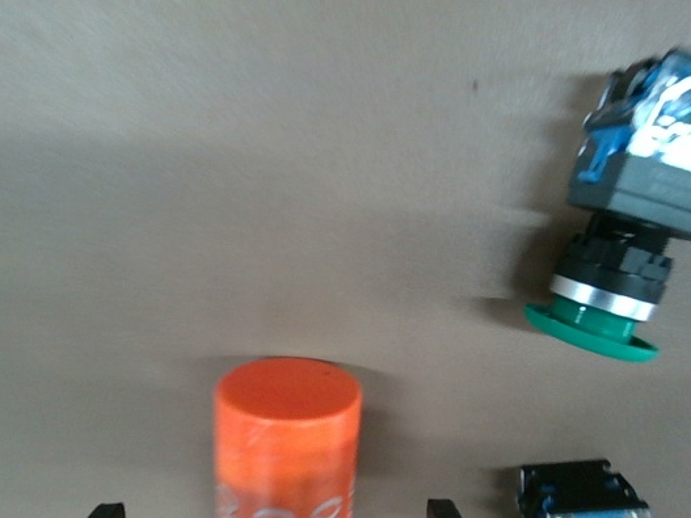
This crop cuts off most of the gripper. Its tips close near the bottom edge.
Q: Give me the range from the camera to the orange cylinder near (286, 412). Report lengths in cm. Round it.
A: 15 cm
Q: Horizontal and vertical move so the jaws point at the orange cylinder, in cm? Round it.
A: right 0 cm, then up 4 cm
